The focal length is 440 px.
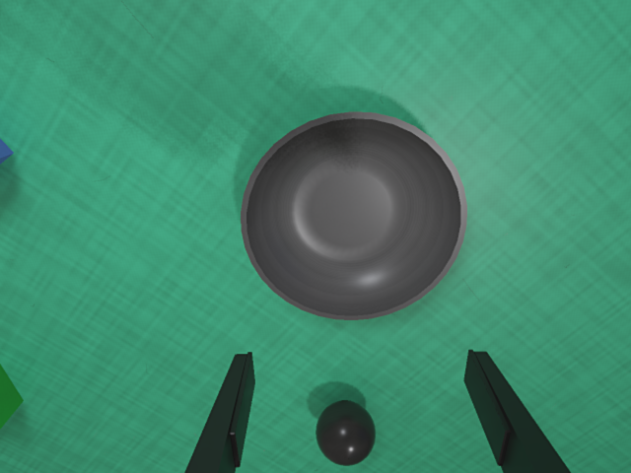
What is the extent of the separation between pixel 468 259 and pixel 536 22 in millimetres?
126

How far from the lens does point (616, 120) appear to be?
0.225 metres

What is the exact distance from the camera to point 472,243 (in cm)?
25.5

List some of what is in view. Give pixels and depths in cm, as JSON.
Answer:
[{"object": "bowl", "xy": [353, 216], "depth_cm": 24.5}, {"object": "ball", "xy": [345, 433], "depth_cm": 27.4}]

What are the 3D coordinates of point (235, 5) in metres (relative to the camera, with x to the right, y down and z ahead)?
(-0.037, -0.108, 0.206)

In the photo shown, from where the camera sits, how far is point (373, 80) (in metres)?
0.218

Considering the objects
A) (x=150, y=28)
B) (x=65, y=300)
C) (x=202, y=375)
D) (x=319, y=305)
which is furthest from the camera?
(x=202, y=375)

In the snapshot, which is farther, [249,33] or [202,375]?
[202,375]

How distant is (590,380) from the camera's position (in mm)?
296

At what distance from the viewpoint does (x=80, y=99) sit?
0.225 m

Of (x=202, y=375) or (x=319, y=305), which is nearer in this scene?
(x=319, y=305)

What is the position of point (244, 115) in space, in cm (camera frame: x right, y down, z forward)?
(-3.7, -6.2, 22.7)

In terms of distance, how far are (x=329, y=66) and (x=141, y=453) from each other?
0.307 metres

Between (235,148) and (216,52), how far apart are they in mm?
47

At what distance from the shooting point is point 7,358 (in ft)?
0.973

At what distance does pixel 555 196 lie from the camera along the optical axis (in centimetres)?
24.2

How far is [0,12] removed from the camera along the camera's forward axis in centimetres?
20.9

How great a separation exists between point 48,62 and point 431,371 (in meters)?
0.284
